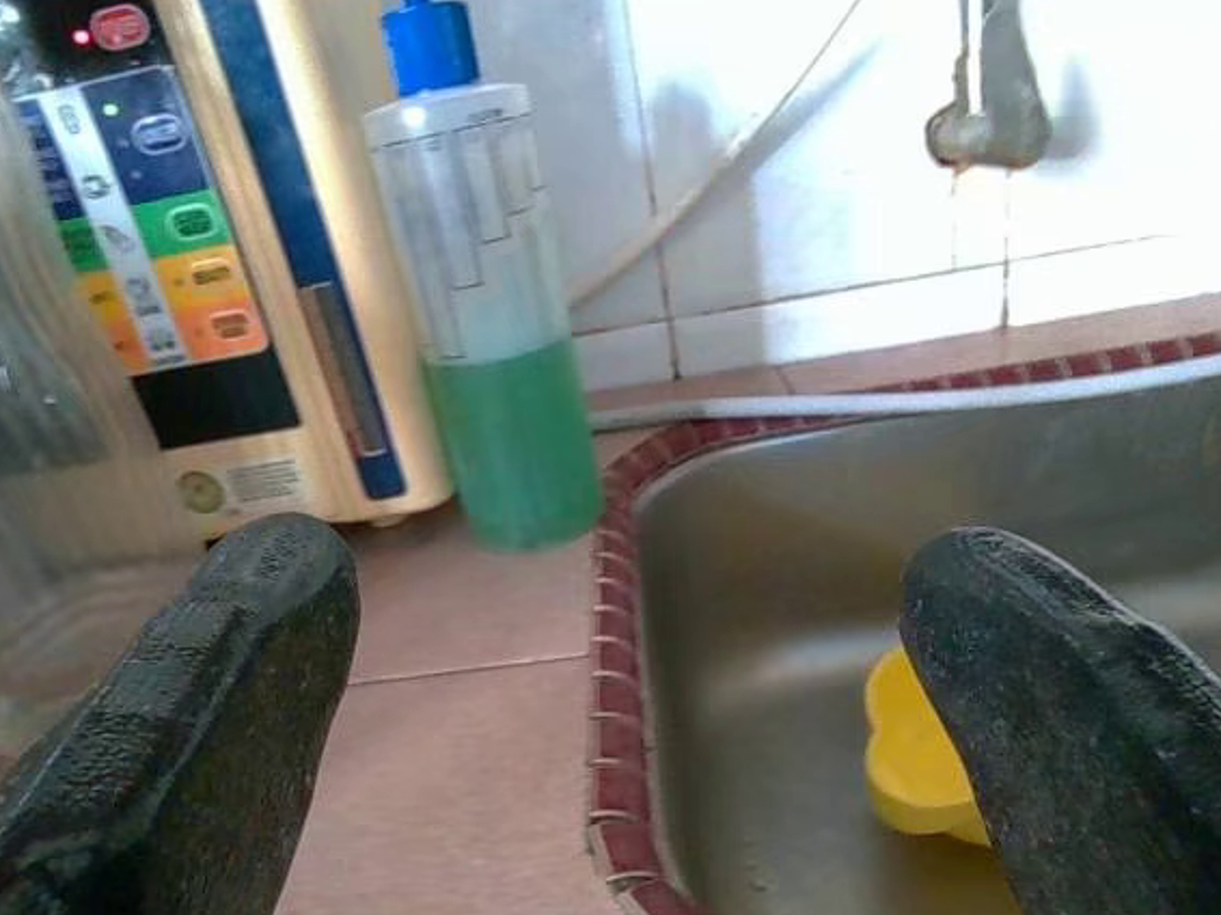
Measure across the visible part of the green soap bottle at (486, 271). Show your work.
True size ≈ 5.5 cm
Endpoints: (410, 285), (556, 259)
Size in the image = √((556 - 410)² + (285 - 259)²) = 148 px
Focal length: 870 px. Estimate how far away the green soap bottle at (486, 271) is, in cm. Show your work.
Depth = focal length · true size / size in the image = 870 · 5.5 / 148 = 32.3 cm
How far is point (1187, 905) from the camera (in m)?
0.061
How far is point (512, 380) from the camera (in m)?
0.325
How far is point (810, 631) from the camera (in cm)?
47.0
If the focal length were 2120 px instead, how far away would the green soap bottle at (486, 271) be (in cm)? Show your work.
Depth = focal length · true size / size in the image = 2120 · 5.5 / 148 = 78.8 cm
